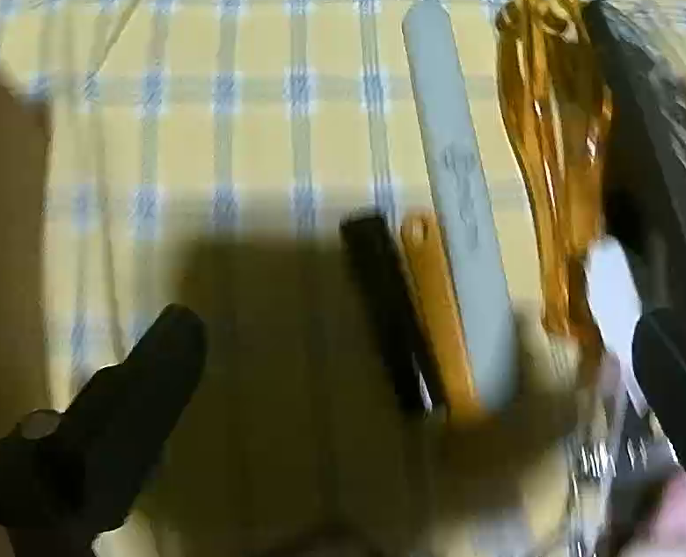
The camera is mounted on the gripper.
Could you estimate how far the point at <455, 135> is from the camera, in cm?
Around 19.8 cm.

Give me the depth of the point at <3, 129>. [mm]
It's 141 mm away.

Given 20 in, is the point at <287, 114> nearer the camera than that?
Yes

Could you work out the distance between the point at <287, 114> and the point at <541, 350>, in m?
My estimate is 0.128 m.

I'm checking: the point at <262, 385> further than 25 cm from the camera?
No

